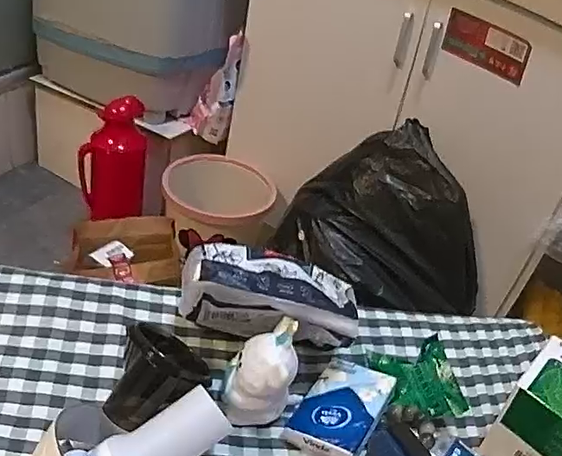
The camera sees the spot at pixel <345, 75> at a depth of 38.5 in.
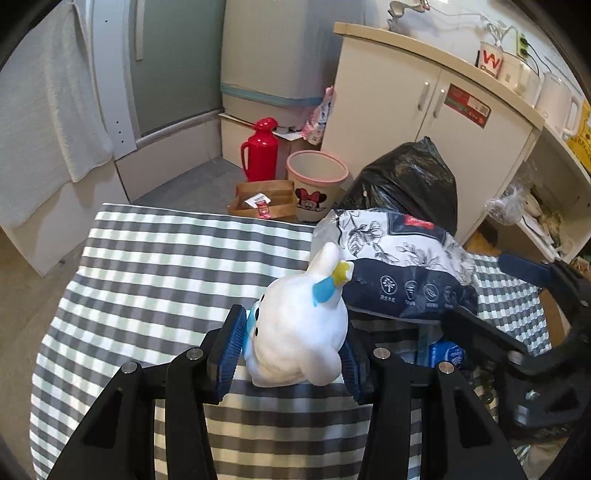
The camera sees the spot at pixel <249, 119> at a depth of 34.9 in.
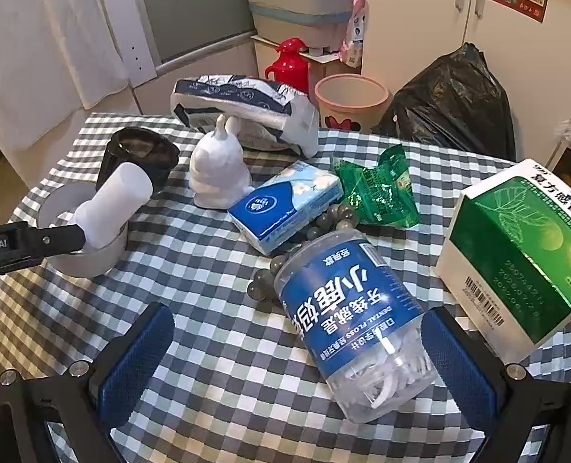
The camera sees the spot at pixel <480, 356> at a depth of 2.8 in.
